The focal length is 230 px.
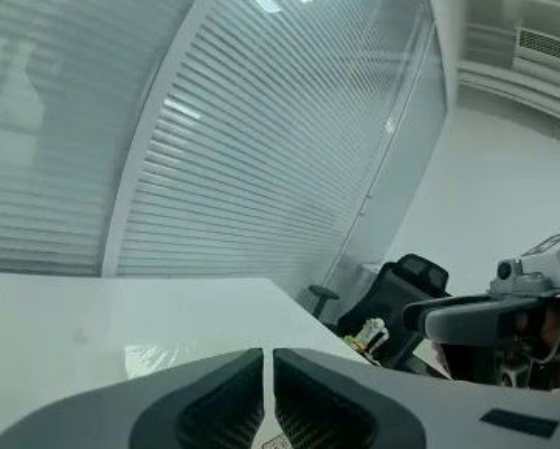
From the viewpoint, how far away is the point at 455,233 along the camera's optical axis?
1.747 m

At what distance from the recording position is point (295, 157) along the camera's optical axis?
0.711 m

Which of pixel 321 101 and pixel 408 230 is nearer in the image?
pixel 321 101

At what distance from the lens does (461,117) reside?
1.824 metres

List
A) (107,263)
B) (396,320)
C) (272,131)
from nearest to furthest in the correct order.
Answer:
1. (107,263)
2. (272,131)
3. (396,320)

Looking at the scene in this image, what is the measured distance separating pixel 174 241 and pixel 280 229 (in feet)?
1.228

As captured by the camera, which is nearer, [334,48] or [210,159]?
[210,159]

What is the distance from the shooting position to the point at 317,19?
53.1 centimetres

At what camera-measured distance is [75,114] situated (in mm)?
282

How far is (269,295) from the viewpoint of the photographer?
0.639 meters

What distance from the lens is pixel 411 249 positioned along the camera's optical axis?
6.264 feet

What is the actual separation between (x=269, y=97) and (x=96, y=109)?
1.279 feet

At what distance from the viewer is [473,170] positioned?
1723 millimetres

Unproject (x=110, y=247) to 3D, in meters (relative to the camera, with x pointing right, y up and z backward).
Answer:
(-0.339, -0.045, -0.403)

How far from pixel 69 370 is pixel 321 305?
112.1 cm

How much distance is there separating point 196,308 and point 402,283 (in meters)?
1.238

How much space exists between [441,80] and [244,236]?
6.150 feet

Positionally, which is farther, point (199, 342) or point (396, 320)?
point (396, 320)

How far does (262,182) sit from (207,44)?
0.373m

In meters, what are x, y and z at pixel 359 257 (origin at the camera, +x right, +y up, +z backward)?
(0.525, -0.213, -1.504)

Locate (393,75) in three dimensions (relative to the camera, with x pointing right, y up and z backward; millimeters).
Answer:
(517, 678, -918)

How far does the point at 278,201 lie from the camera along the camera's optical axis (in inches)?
29.08

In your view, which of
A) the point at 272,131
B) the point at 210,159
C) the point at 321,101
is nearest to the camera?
the point at 210,159
